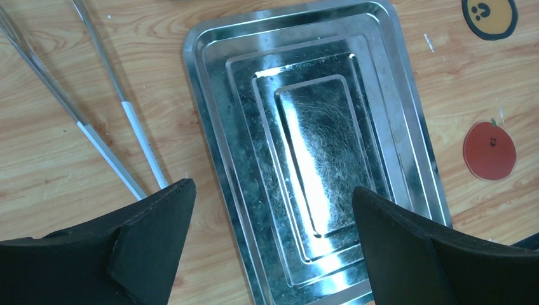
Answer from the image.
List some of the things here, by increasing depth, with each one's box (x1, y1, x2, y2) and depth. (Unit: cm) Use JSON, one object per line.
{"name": "silver metal tray", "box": [184, 0, 451, 304], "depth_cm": 31.3}
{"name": "red round coaster", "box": [463, 119, 517, 180], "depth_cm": 36.8}

